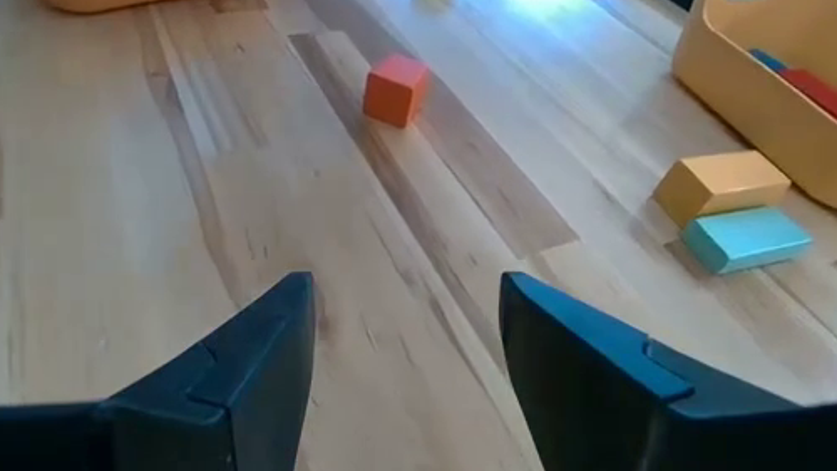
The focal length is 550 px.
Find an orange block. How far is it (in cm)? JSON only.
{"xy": [397, 81], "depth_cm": 32.0}
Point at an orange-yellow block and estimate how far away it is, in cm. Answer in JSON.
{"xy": [729, 181], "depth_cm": 29.7}
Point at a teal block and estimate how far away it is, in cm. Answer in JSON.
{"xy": [740, 240], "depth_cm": 28.5}
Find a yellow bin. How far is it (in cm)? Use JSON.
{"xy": [814, 22], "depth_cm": 43.4}
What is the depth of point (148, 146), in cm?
29.5
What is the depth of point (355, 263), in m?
0.259
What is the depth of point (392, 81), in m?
0.319
